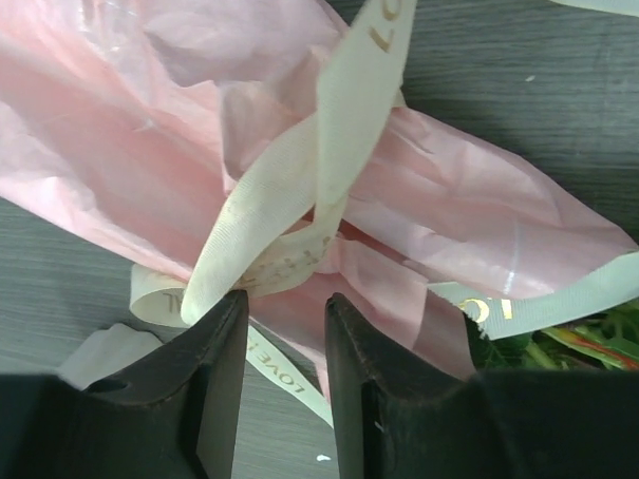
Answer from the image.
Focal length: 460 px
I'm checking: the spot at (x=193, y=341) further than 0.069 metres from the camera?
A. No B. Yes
B
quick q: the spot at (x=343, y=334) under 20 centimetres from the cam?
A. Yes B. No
A
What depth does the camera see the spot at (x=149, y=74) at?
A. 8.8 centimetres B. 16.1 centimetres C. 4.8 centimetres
B
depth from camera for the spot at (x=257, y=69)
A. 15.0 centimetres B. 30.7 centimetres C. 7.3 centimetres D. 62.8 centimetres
A
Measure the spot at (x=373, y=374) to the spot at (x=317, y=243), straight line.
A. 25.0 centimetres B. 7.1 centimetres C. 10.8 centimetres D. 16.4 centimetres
B
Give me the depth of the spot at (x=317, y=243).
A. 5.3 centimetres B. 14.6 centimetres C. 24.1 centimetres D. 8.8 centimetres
B
